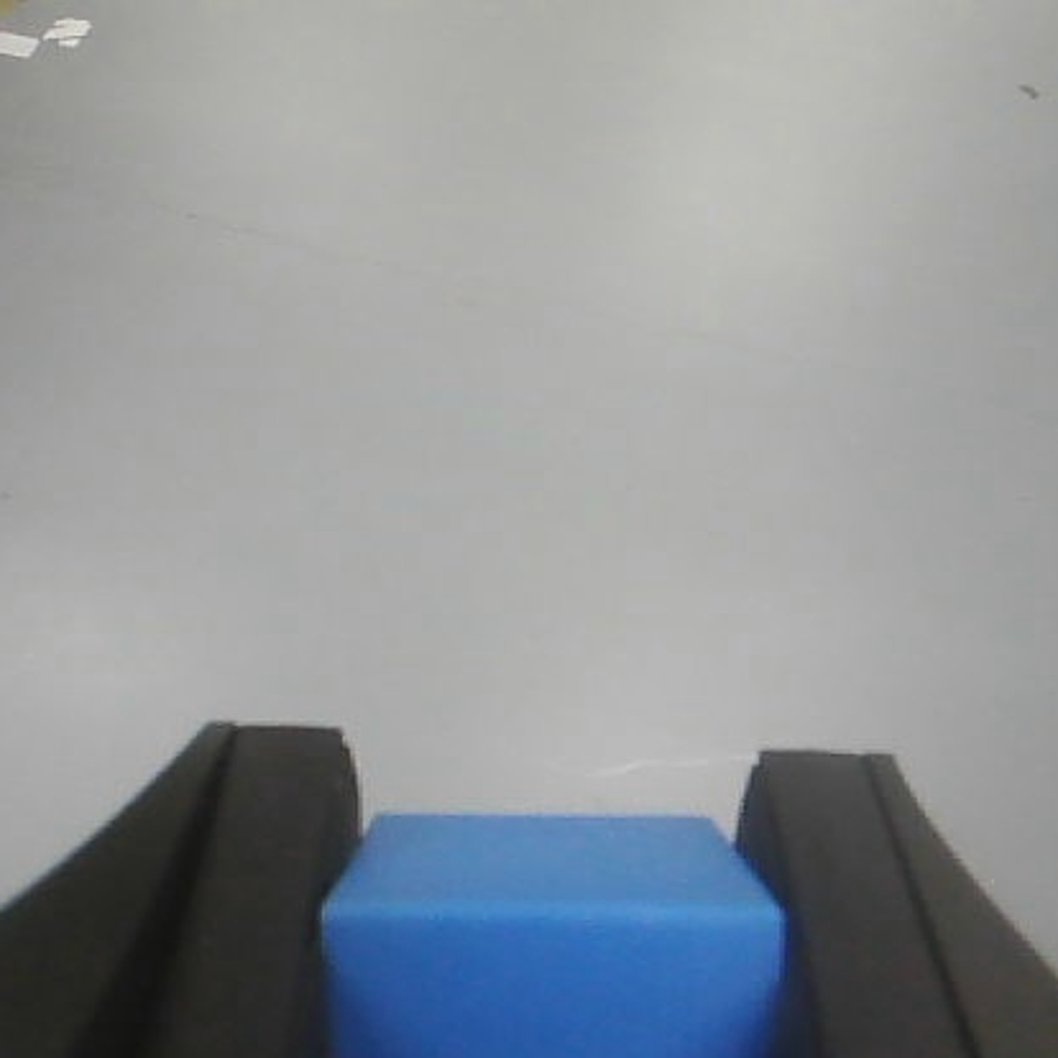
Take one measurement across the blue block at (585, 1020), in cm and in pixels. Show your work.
Physical size ≈ 3.3 cm
Edges: (330, 1020), (775, 1020)
Apparent size = 775 - 330 = 445 px
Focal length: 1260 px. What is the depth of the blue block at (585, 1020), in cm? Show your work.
Depth = focal length * physical size / apparent size = 1260 * 3.3 / 445 = 9.3 cm
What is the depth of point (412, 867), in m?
0.104
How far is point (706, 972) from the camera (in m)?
0.093
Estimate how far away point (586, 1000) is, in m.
0.094
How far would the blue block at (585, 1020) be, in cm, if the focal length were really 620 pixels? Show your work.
Depth = focal length * physical size / apparent size = 620 * 3.3 / 445 = 4.6 cm
